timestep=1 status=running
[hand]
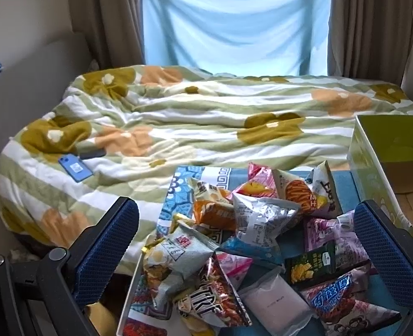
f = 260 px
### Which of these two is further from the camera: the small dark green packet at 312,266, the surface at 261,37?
the surface at 261,37

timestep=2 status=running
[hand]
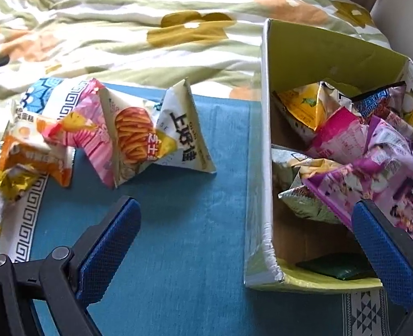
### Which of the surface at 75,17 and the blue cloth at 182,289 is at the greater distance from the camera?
the surface at 75,17

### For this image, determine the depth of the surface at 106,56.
roughly 648 mm

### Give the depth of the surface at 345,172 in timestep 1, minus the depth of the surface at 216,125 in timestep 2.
164 mm

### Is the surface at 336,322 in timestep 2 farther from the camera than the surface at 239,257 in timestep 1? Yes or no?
no

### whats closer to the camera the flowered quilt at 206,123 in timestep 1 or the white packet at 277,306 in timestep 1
the white packet

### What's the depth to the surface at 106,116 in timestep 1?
roughly 1080 mm

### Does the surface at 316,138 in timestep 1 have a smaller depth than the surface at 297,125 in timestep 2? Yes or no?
no

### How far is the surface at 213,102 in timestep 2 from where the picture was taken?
roughly 384 mm

